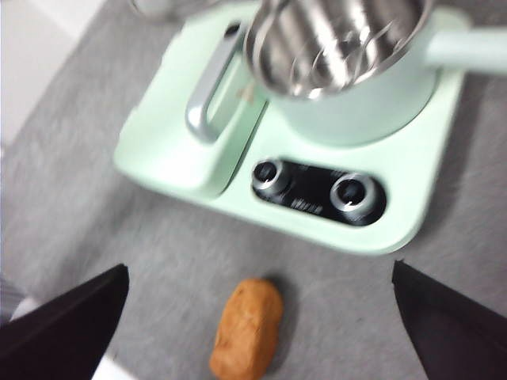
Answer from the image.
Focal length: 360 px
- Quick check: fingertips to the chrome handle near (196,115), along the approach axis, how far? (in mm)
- The chrome handle near (196,115): 243 millimetres.
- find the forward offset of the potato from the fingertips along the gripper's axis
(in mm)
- 141 millimetres or so.
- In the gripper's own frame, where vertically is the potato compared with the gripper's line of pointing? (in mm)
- 159 millimetres down in the tool frame.
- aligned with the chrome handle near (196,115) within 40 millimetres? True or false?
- False
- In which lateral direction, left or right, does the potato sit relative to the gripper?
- Hmm, left.
